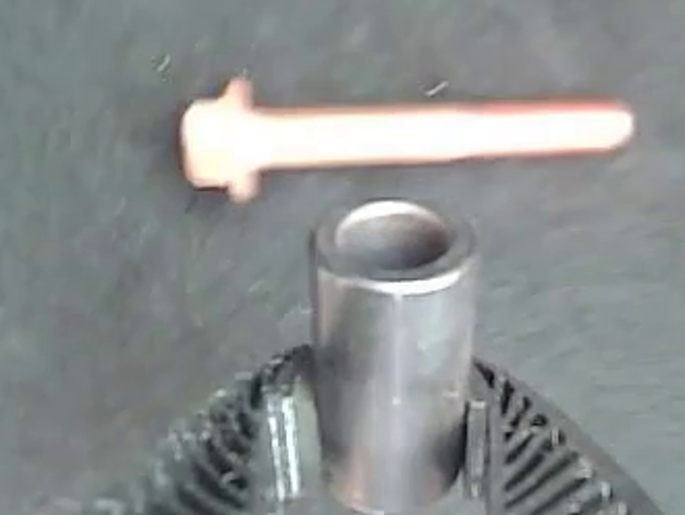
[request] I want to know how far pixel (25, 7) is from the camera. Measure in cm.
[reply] roughly 16.8 centimeters
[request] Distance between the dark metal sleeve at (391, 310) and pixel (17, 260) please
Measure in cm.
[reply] roughly 11.4 centimeters
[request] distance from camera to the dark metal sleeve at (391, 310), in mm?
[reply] roughly 101 millimeters
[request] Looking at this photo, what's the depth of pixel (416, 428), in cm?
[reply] roughly 11.1 centimeters
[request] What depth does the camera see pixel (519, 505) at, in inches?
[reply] roughly 3.9 inches
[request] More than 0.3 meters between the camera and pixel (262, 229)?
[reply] no
